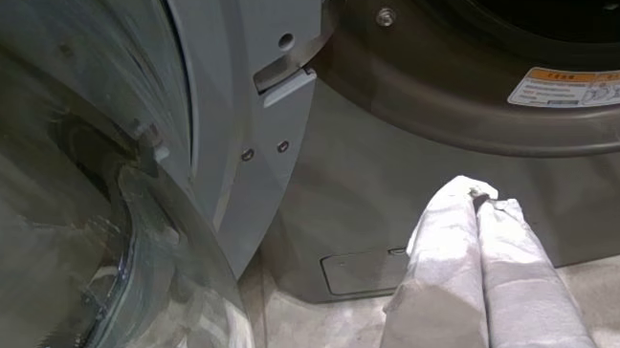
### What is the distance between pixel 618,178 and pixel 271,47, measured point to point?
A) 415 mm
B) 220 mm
A

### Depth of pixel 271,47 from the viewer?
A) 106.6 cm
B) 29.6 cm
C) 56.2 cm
B

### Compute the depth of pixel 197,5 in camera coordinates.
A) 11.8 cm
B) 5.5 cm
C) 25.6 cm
C

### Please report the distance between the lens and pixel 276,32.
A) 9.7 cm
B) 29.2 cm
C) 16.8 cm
B

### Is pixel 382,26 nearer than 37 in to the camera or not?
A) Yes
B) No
A

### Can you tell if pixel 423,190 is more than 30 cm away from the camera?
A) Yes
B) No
A

